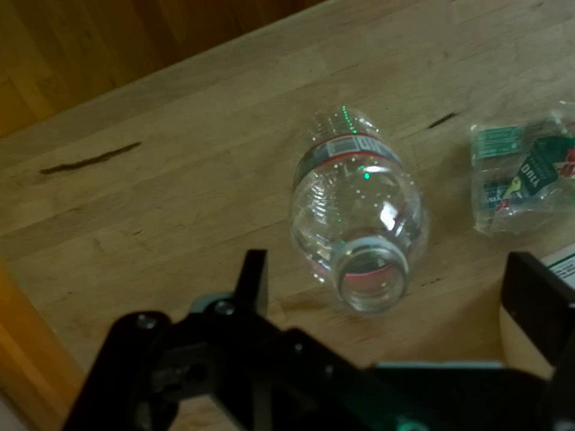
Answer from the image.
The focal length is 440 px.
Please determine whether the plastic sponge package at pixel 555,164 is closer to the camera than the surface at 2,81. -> yes
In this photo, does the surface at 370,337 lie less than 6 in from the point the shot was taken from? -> no
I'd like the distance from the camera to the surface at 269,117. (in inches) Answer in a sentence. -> I'd estimate 12.7 in.
